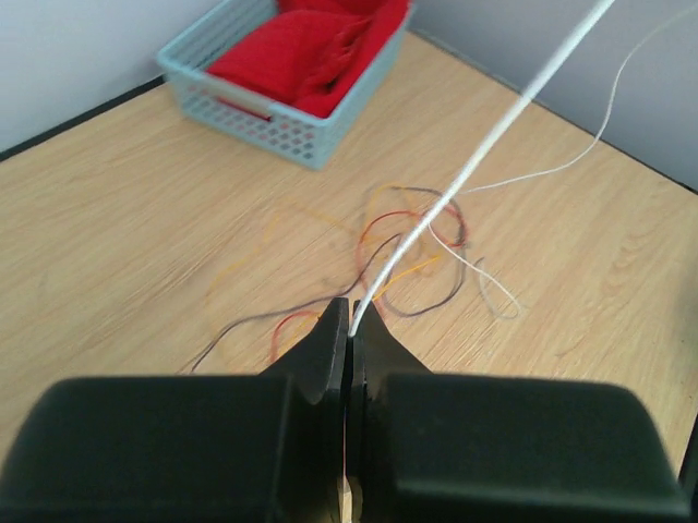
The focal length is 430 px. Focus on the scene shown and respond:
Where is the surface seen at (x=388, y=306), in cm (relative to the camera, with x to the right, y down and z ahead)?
(4.1, 4.5, 42.3)

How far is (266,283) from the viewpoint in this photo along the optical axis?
16.55 inches

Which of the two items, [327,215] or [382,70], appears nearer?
[327,215]

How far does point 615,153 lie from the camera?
0.59m

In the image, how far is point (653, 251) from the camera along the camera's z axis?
1.651 ft

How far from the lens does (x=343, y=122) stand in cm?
49.9

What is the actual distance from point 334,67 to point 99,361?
375 mm

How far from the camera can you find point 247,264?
0.43 metres

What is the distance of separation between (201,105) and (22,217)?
0.22 metres

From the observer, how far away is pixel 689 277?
488 mm

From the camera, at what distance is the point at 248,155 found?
1.665 feet

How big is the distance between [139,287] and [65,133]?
232 millimetres

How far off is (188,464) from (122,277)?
0.43m

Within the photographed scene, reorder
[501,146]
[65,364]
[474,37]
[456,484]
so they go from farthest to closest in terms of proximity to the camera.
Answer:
[474,37], [501,146], [65,364], [456,484]

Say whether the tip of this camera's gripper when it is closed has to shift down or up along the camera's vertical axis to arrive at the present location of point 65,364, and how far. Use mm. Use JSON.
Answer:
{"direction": "down", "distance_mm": 69}

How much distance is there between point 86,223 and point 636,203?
25.49 inches

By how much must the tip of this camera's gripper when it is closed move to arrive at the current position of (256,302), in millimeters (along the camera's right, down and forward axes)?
(-80, 21, 259)

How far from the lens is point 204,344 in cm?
38.0

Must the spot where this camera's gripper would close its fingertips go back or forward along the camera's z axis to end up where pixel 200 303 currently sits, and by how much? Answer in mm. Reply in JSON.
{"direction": "forward", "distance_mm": 251}

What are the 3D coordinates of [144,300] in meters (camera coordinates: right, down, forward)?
(-0.189, 0.036, 0.395)

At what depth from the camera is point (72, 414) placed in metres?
0.03

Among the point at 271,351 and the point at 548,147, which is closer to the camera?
the point at 271,351

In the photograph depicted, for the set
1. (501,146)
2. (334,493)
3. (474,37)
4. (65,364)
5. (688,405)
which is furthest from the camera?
(474,37)

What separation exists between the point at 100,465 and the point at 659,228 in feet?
2.11

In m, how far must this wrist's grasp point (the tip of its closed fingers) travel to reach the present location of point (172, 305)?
0.29

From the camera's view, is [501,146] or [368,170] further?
[501,146]

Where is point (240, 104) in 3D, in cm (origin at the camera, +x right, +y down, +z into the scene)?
(-11.3, -16.6, 45.1)
